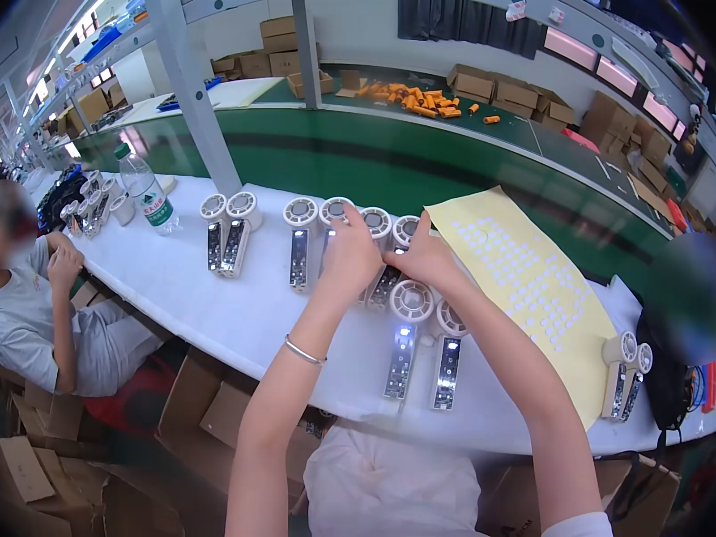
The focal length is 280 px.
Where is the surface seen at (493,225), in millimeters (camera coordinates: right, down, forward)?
(263, -84, 482)

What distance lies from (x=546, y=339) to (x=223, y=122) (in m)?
1.191

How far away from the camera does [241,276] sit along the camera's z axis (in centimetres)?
42.1

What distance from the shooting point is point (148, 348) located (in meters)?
0.716

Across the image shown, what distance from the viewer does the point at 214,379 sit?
2.829 ft

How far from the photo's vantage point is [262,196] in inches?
20.33

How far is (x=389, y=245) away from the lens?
0.425 m

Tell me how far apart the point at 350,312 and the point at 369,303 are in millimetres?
36

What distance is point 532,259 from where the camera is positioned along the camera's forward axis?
437 millimetres

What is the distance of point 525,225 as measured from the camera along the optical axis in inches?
19.23

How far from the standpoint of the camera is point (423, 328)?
374 millimetres

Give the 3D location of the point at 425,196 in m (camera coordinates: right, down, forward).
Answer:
(0.191, -0.204, 0.741)

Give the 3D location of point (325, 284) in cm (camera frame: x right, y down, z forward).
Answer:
(-3.3, 1.7, 28.3)

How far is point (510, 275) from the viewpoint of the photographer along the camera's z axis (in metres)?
0.421

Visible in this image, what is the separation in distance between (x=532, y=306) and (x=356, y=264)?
319 millimetres

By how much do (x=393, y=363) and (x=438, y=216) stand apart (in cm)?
28.7
